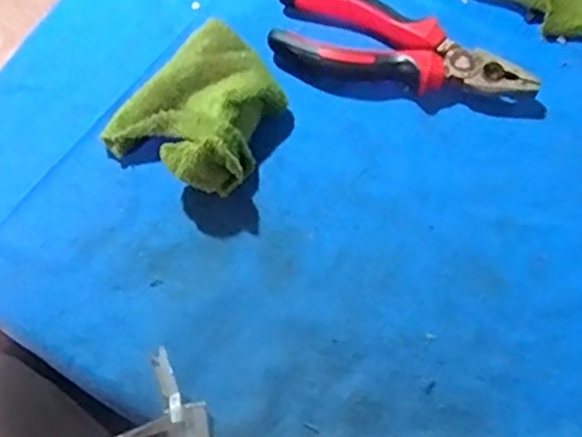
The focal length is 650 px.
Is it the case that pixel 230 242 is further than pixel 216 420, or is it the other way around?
pixel 230 242

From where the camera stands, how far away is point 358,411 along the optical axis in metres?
0.324

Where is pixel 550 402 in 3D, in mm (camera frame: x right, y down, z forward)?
(129, 92, 321)

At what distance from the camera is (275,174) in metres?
0.373

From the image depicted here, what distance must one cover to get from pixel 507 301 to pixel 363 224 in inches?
3.45

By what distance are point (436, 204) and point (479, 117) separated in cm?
6.2

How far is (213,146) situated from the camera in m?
0.331

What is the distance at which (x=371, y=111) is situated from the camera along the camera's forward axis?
15.30 inches

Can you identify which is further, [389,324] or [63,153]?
[63,153]

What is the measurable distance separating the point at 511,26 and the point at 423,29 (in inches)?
2.45

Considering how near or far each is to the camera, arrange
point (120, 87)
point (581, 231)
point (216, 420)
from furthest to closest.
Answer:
1. point (120, 87)
2. point (581, 231)
3. point (216, 420)

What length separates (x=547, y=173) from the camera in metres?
0.369

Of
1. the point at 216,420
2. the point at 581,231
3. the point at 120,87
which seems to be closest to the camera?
the point at 216,420

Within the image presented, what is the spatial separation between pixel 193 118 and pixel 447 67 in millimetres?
149

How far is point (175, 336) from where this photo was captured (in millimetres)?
338

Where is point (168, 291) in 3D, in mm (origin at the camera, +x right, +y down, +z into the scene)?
(-66, 39, 349)

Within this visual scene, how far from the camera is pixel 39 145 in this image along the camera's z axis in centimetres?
38.5

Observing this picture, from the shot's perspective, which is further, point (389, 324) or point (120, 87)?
point (120, 87)

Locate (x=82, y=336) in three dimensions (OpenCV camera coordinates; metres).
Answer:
(-0.109, 0.062, 0.341)

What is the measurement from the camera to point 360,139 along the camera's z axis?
38.2cm

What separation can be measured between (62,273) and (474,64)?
0.858 feet

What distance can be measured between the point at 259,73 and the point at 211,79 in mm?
27

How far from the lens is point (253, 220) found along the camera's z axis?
363mm
